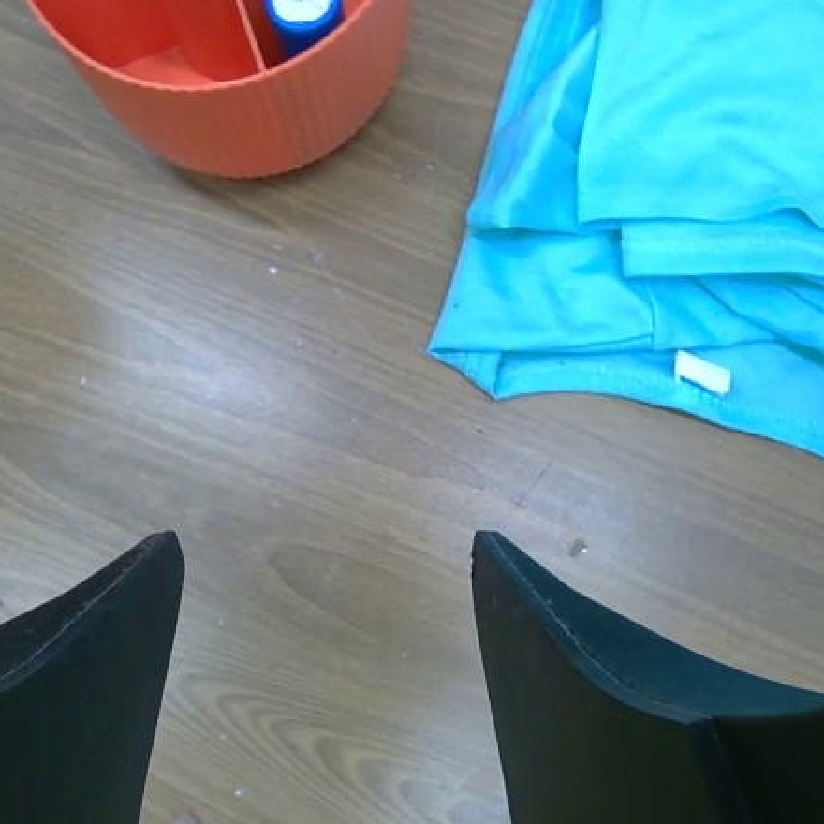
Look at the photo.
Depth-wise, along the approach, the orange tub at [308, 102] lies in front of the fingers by 19.8 centimeters.
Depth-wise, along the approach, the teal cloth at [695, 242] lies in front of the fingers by 18.5 centimeters.
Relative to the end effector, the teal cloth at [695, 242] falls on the right.
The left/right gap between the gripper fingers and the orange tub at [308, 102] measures 1.0 centimeters left.
